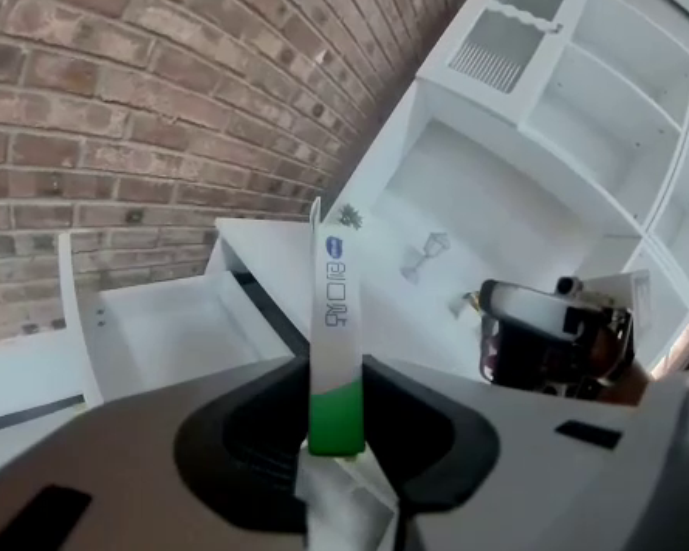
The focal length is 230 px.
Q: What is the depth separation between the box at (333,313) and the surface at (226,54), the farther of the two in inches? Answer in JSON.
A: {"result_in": 6.2}
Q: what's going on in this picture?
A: a gripper is holding a slim white and green box in front of white shelving units, with a brick wall behind them.
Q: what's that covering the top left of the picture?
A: it's a brick wall.
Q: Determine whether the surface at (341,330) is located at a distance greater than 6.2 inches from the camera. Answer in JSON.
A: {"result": false}
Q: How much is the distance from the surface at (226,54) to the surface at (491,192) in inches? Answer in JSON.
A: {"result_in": 32.6}
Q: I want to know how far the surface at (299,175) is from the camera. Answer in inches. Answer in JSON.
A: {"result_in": 25.9}
